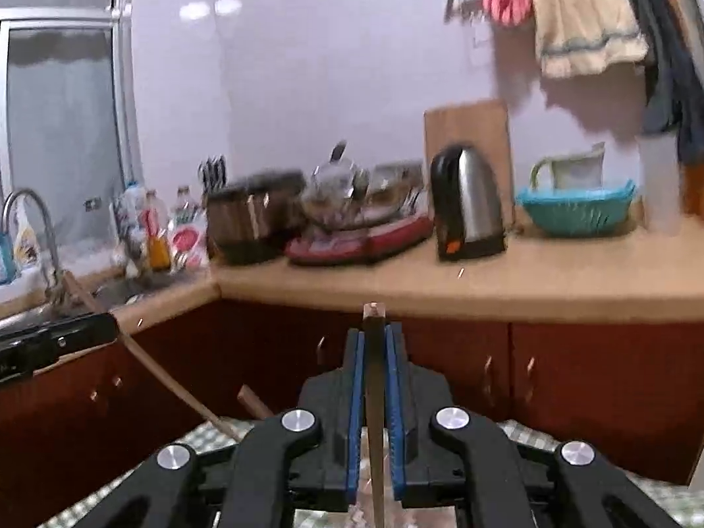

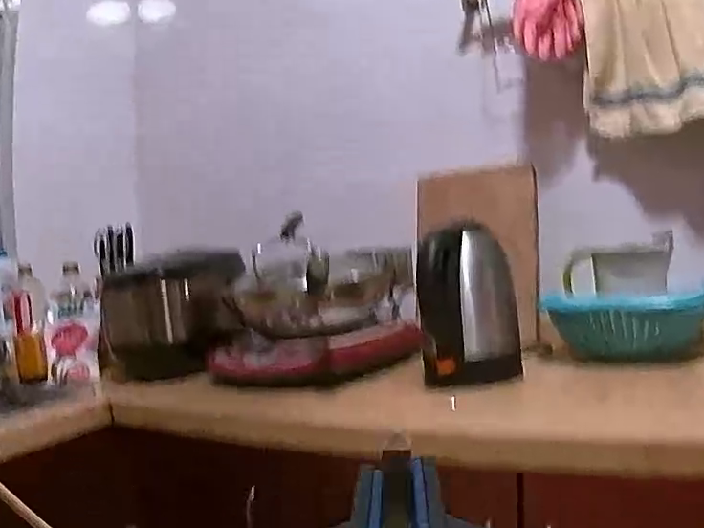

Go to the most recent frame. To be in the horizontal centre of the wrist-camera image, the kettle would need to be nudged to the left.
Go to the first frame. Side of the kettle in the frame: right.
